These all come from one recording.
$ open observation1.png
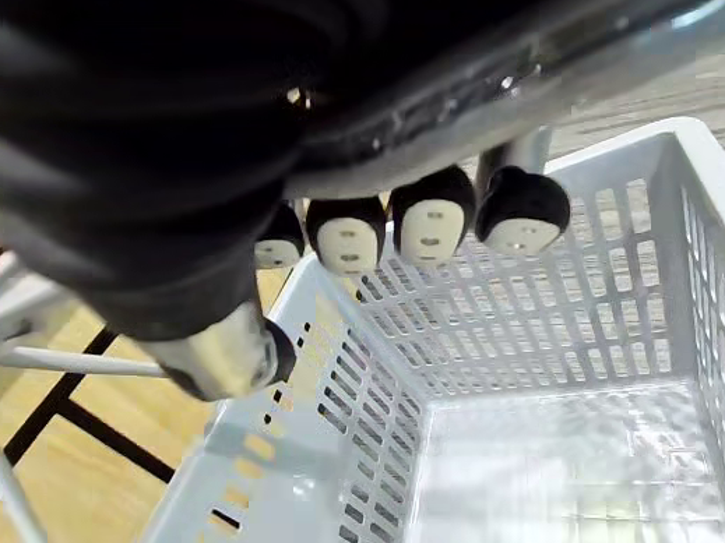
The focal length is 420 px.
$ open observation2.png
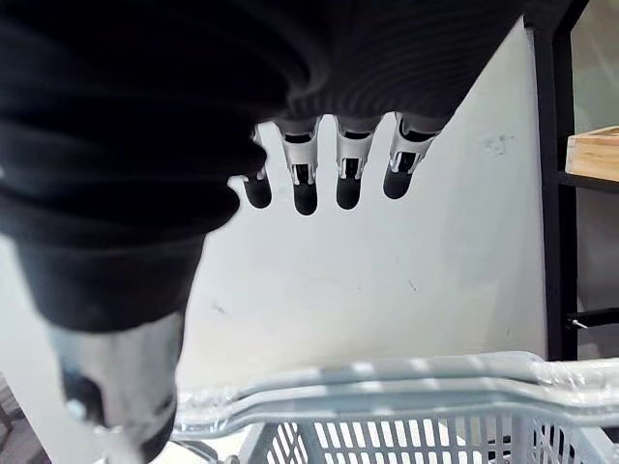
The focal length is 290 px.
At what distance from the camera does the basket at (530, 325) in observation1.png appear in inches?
Around 12.7 inches.
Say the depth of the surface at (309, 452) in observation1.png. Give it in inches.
11.2 inches or so.
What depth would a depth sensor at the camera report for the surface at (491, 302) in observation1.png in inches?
Somewhere near 12.5 inches.
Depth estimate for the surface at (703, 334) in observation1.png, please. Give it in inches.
Roughly 10.0 inches from the viewpoint.
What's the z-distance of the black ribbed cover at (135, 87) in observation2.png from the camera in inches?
That's 1.7 inches.
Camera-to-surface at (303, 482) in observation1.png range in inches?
Around 10.8 inches.
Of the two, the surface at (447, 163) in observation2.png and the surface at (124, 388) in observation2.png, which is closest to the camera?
The surface at (124, 388) in observation2.png is closer to the camera.
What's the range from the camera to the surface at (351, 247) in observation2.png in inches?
22.4 inches from the camera.
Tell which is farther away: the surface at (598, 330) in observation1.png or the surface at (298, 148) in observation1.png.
The surface at (598, 330) in observation1.png, I'd say.
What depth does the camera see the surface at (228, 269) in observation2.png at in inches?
It's roughly 24.0 inches from the lens.
